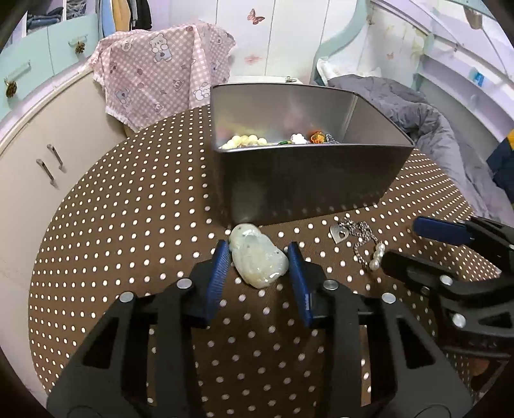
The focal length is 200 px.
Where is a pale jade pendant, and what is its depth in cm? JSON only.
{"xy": [259, 258], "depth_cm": 11.0}
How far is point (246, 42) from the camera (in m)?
1.11
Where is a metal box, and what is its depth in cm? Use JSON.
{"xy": [307, 180], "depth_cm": 11.3}
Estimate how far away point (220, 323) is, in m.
0.10
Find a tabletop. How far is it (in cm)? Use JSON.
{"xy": [129, 225], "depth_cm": 13.0}
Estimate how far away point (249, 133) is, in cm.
18.3
